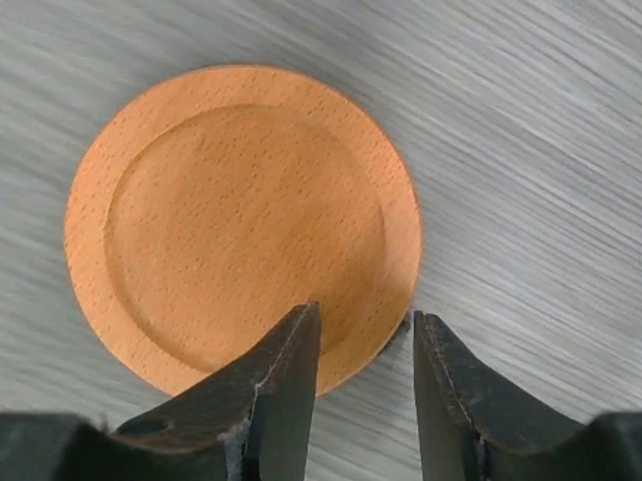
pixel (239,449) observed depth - 2.7 inches.
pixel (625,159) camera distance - 6.2 inches.
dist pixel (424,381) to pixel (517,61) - 3.6 inches.
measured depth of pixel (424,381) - 4.5 inches.
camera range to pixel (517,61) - 6.0 inches.
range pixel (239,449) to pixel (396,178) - 3.4 inches.
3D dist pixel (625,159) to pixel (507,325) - 2.3 inches.
